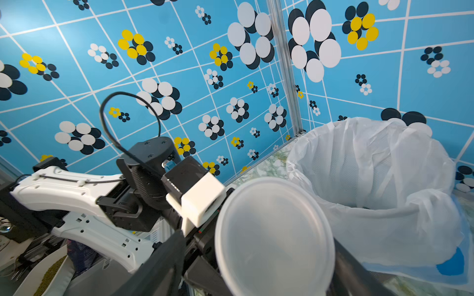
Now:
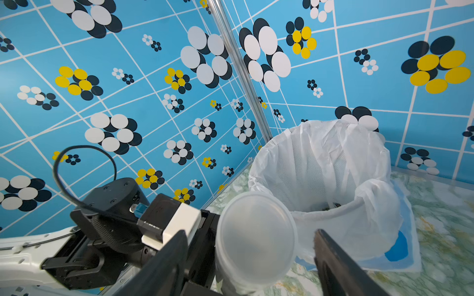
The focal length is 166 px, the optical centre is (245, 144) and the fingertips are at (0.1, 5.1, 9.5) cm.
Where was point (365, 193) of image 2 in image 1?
[421, 201]
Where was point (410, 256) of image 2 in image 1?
[465, 274]
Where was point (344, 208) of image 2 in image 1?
[394, 212]
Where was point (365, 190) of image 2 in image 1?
[421, 199]
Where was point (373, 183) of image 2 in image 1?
[433, 193]
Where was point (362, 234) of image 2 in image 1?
[407, 242]
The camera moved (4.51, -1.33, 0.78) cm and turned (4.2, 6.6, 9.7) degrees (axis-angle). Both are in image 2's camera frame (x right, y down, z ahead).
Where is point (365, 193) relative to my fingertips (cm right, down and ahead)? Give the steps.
Match in image 1: (421, 201)
Lens distortion: small
With the camera's turn undone = (421, 201) rotated by (-4.2, -6.6, -9.7) degrees = (395, 181)
Shift in x = 395 - 365 = 30 px
Pixels from centre = 395 - 245 = 150 px
Depth = (focal length × move right - pixels from centre × move ahead) / shift = (166 × 4.51 - 150 × 0.78) / 30 = (748.66 - 117) / 30 = 631.66 / 30 = 21.1 cm
Right of the camera ≈ 15.1 cm
Down from the camera ≈ 5.7 cm
From the fingertips = (right, down, depth) - fingertips = (15.1, 5.7, 21.1) - (0.1, 5.1, 9.5) = (15.0, 0.6, 11.6) cm
Between the fingers? no
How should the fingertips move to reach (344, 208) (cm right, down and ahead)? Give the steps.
Match in image 1: (394, 212)
Lens distortion: small
With the camera's turn undone = (394, 212) rotated by (-4.2, -6.6, -9.7) degrees = (375, 196)
Shift in x = 375 - 344 = 31 px
Pixels from centre = 375 - 245 = 130 px
Depth = (focal length × move right - pixels from centre × move ahead) / shift = (166 × 4.51 - 130 × 0.78) / 31 = (748.66 - 101.4) / 31 = 647.26 / 31 = 20.9 cm
Right of the camera ≈ 12.4 cm
Down from the camera ≈ 7.5 cm
From the fingertips = (right, down, depth) - fingertips = (12.4, 7.5, 20.9) - (0.1, 5.1, 9.5) = (12.3, 2.4, 11.4) cm
Between the fingers? no
